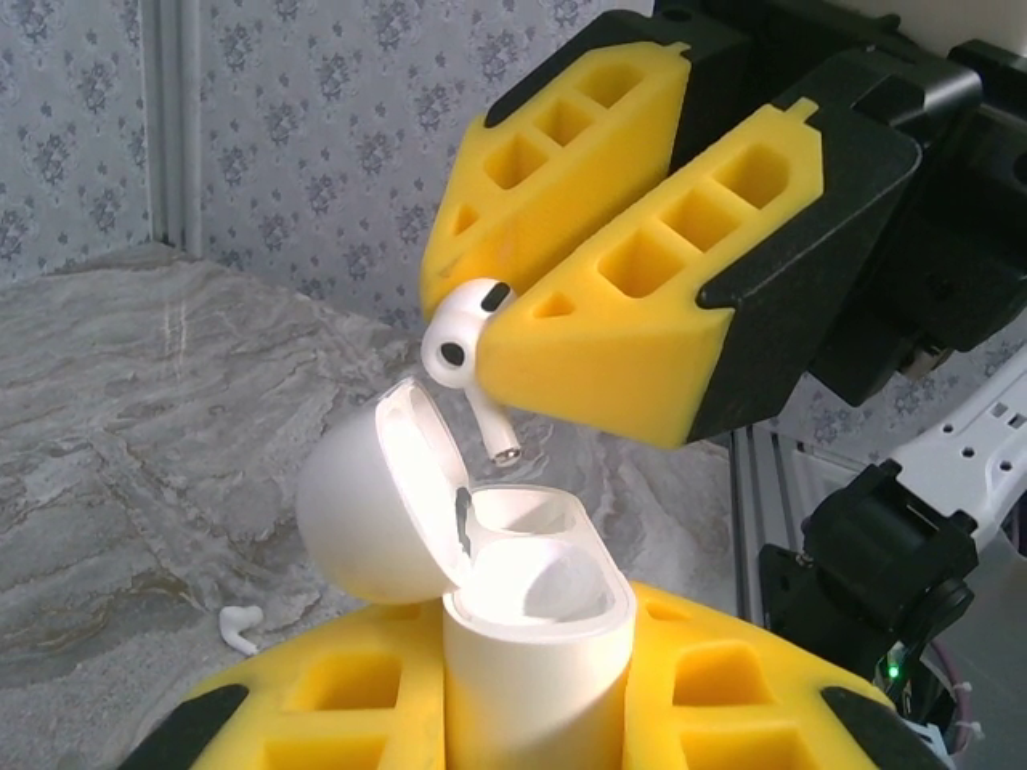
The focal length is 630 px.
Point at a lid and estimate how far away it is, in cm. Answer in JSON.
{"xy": [382, 480], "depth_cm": 6.0}
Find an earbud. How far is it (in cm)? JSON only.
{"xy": [472, 305], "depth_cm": 10.5}
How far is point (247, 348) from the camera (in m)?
0.599
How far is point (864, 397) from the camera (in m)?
0.138
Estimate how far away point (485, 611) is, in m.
0.066
